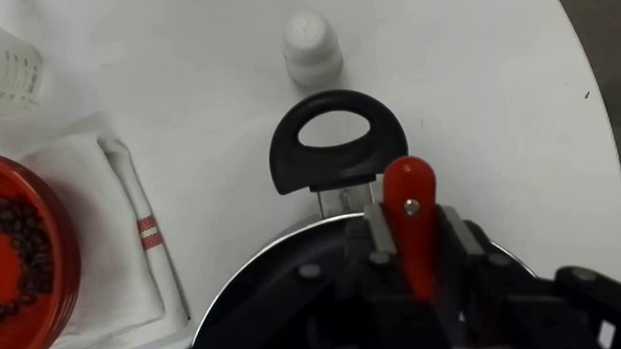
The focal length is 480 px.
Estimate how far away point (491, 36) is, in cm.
38.6
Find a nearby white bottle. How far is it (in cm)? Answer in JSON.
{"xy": [312, 53], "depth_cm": 32.5}
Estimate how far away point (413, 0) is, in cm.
38.6
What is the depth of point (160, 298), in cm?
38.2
